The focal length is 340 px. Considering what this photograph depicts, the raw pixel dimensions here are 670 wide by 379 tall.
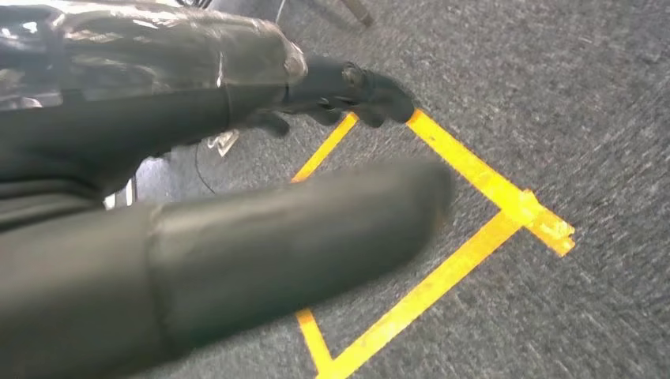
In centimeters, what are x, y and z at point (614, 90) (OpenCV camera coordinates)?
(31.3, -10.8, 37.9)

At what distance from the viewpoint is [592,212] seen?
34.9cm

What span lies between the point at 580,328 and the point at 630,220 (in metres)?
0.12

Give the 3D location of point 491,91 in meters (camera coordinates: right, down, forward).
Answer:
(0.214, -0.131, 0.467)

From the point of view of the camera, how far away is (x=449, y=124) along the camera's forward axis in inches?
19.14

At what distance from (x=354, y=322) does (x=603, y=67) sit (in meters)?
0.44

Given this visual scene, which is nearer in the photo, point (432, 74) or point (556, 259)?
point (556, 259)

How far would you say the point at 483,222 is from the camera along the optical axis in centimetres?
41.0

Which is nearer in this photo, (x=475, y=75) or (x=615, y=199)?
(x=615, y=199)

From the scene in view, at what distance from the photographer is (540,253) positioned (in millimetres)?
362

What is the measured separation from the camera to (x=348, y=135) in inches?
23.47

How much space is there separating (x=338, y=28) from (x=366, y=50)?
0.414ft

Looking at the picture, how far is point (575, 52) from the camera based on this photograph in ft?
1.38

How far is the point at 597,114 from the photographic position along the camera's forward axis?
38.0 cm

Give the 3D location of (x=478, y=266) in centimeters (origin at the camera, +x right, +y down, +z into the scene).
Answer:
(16.6, 9.2, 39.4)

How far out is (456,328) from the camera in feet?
1.26

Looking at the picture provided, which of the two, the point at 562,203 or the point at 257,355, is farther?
the point at 257,355

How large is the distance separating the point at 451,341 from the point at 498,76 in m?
0.35

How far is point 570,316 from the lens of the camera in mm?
328

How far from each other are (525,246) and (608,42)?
0.27 meters

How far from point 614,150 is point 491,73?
0.608ft
